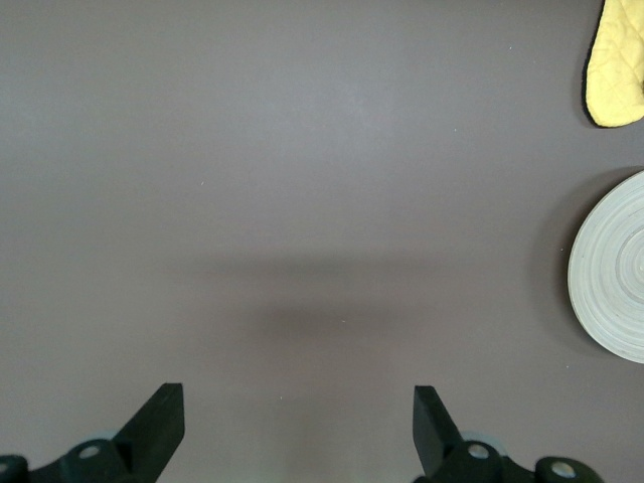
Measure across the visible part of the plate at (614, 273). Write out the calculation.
Real span ≈ 23.5 cm
Edges: (605, 194), (605, 348)
Span in the image = 348 - 194 = 154 px
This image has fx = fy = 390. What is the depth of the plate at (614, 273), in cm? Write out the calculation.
Distance from the camera = focal length * real span / span in the image = 390 * 23.5 / 154 = 59.5 cm
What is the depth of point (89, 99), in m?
0.544
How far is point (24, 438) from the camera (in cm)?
64.0
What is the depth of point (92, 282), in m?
0.591
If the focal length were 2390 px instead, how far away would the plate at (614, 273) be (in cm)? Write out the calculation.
Distance from the camera = focal length * real span / span in the image = 2390 * 23.5 / 154 = 364.7 cm
